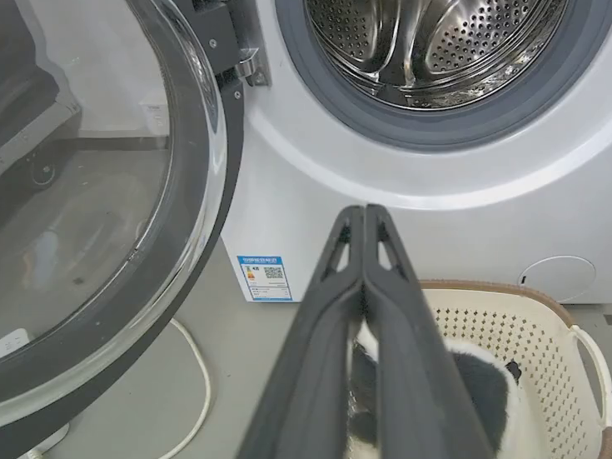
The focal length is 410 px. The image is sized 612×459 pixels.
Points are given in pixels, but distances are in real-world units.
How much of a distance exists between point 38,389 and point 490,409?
0.401 m

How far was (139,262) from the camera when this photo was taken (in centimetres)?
36.7

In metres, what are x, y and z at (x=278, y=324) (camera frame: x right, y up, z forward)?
(-0.044, -0.156, 0.704)

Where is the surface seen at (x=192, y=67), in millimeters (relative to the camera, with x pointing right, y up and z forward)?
(-71, 101, 261)

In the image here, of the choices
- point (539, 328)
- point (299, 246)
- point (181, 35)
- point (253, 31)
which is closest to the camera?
point (181, 35)

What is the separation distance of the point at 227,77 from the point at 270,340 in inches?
16.92

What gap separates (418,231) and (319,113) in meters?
0.204

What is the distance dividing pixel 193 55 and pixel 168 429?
0.537 m

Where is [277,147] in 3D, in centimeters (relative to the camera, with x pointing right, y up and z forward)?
(-3.4, 9.8, 49.4)

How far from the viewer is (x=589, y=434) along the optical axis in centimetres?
38.6

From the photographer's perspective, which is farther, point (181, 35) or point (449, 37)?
point (449, 37)

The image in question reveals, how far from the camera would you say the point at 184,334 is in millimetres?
725

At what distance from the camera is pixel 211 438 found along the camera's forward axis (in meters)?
0.594

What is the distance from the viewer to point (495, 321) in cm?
53.2

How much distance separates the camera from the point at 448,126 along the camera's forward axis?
461 mm

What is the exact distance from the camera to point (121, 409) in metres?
0.654

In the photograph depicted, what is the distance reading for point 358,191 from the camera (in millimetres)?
520

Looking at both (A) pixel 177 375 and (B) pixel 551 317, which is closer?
(B) pixel 551 317

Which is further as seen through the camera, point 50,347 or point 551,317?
point 551,317

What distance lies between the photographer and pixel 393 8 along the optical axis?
0.694 metres

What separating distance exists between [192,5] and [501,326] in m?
0.516

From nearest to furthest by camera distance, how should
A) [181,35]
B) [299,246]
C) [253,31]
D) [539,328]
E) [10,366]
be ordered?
[181,35] → [10,366] → [253,31] → [539,328] → [299,246]

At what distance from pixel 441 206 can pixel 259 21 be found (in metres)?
0.303
